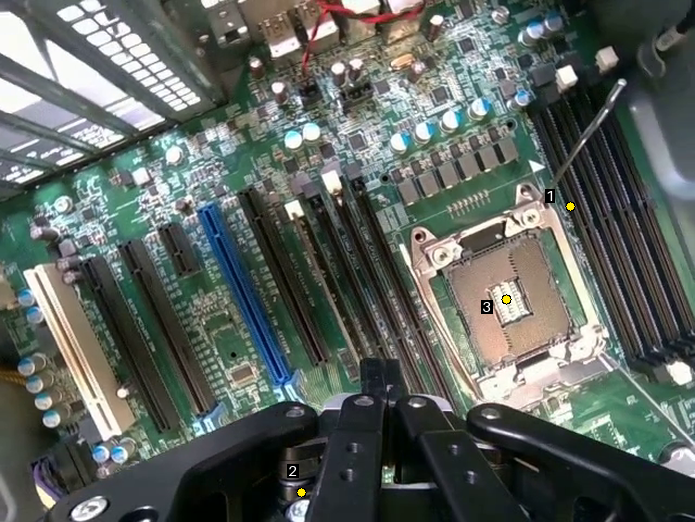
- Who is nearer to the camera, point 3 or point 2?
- point 2
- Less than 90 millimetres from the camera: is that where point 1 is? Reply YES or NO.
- NO
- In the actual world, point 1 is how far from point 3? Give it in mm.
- approx. 55 millimetres
